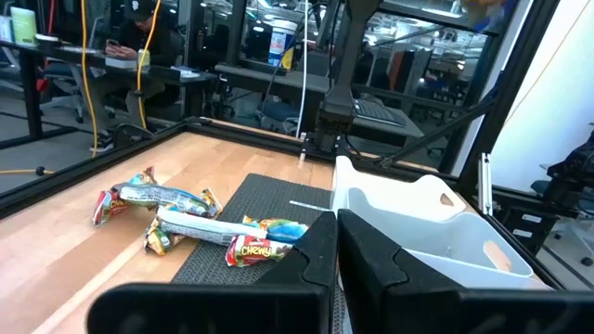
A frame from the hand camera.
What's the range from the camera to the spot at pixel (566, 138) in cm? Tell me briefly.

The spot at pixel (566, 138) sits 281.6 cm from the camera.

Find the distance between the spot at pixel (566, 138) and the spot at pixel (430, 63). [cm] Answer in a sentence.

A string stretched from the spot at pixel (566, 138) to the spot at pixel (430, 63) would measure 153.6 cm.

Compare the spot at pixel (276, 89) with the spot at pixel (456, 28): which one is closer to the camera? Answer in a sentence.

From the camera's viewpoint, the closer of the spot at pixel (276, 89) and the spot at pixel (456, 28) is the spot at pixel (276, 89).

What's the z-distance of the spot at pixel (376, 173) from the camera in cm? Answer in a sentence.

In this image, the depth of the spot at pixel (376, 173) is roughly 78.5 cm.

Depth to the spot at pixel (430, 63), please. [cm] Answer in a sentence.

The distance from the camera to the spot at pixel (430, 63) is 348.3 cm.

